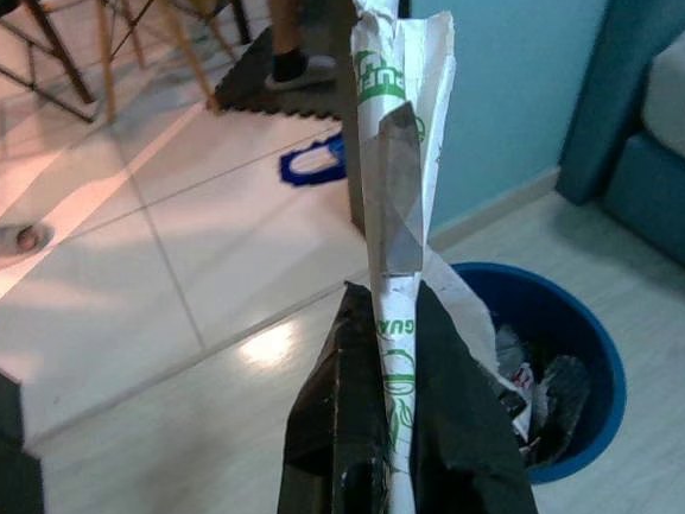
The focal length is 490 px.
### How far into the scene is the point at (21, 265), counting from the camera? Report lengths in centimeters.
111

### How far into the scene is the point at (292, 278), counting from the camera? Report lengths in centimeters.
103

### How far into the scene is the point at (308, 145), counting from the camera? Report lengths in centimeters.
131

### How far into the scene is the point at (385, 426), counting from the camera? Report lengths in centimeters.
6

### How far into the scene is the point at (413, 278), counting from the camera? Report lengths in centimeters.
7

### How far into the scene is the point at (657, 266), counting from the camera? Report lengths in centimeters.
98

